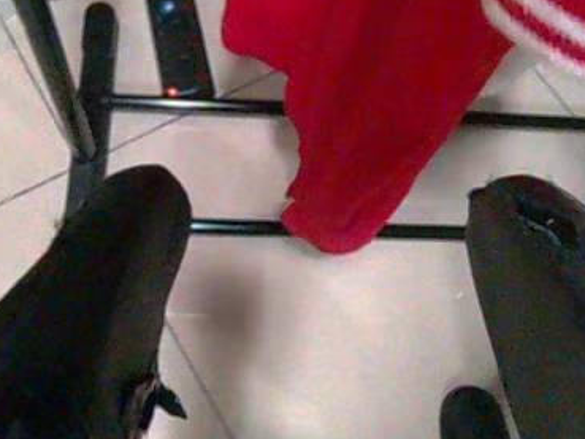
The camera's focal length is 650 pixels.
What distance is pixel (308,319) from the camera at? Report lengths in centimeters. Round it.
70 cm
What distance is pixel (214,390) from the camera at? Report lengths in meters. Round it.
0.67 m
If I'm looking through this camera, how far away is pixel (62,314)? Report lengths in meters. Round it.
0.07 m
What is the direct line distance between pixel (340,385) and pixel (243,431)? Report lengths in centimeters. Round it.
11 cm
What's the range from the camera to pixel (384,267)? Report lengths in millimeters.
731 mm
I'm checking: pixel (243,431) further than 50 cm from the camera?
yes
